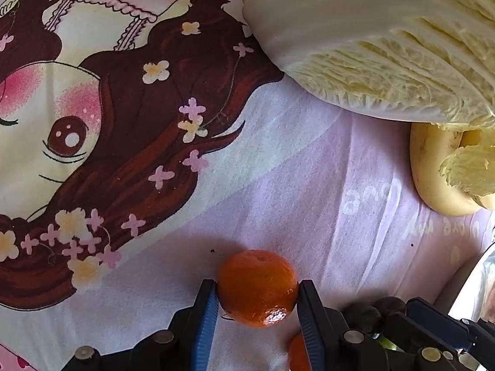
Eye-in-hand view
**Before I pick it up, is the mandarin at (257, 287) wider than 7.9 cm?
Options: Yes | No**
No

